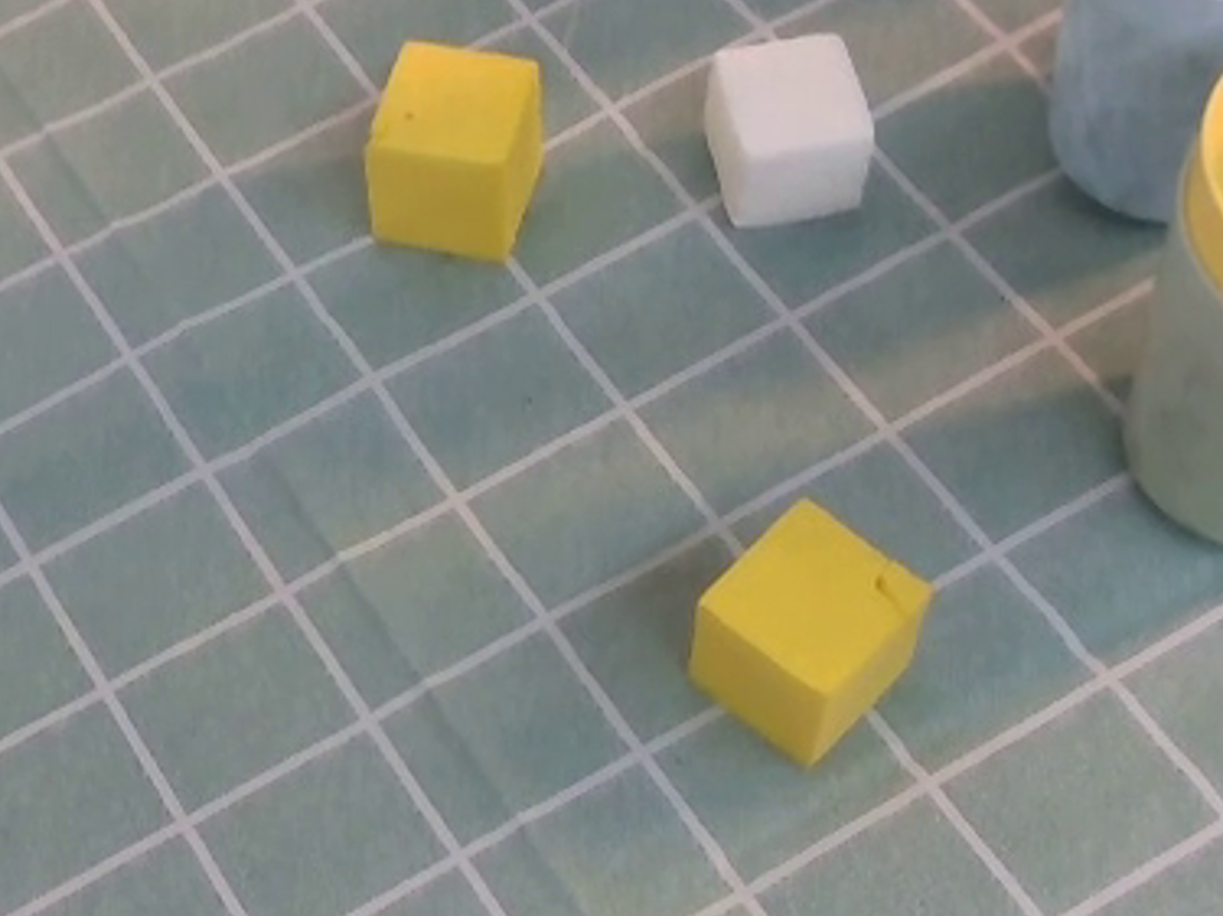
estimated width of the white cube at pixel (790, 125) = 39 millimetres.
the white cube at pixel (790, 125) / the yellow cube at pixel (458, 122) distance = 81 millimetres.
